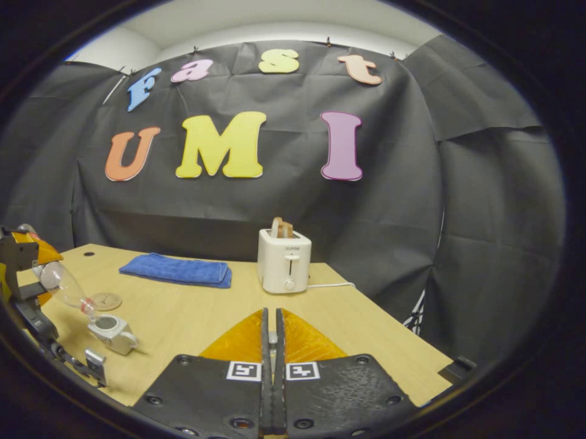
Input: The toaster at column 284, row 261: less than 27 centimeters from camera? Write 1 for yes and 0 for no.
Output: 0
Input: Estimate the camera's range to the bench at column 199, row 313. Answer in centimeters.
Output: 34.6 centimeters
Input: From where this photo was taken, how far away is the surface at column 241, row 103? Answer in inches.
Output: 27.4 inches
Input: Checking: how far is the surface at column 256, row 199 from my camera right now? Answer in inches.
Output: 28.0 inches
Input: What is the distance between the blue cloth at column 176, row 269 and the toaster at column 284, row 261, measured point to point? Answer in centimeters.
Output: 34.9 centimeters
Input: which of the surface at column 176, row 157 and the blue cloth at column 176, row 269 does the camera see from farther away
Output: The surface at column 176, row 157
